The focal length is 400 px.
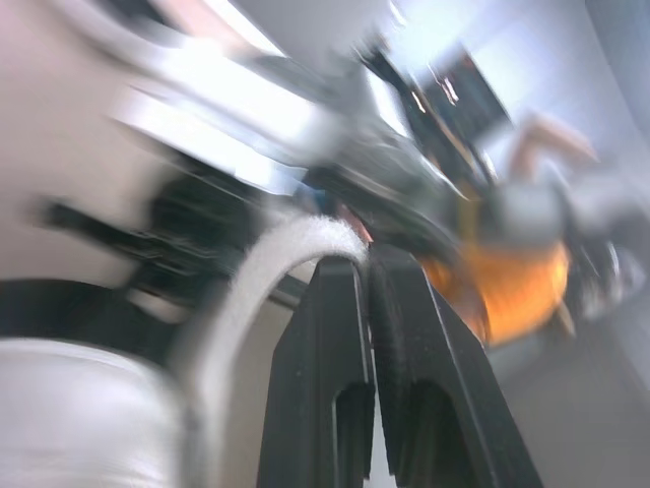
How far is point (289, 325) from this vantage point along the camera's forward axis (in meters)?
0.074

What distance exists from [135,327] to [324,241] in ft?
0.362

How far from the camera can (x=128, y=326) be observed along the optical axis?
161 mm

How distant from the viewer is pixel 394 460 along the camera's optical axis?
0.066m

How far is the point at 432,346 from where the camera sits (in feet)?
0.197

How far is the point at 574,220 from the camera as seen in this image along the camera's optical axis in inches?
15.04

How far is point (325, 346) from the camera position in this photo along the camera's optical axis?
61 mm

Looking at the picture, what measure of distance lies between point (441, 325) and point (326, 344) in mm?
19

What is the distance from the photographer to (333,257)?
0.084 metres

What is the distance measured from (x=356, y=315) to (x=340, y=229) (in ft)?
0.105

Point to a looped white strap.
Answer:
[254,295]

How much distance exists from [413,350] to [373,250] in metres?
0.030

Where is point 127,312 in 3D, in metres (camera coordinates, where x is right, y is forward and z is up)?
(-0.082, 0.164, -0.029)

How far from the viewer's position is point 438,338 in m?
0.062

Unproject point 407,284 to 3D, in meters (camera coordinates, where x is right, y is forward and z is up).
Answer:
(0.014, 0.071, -0.007)
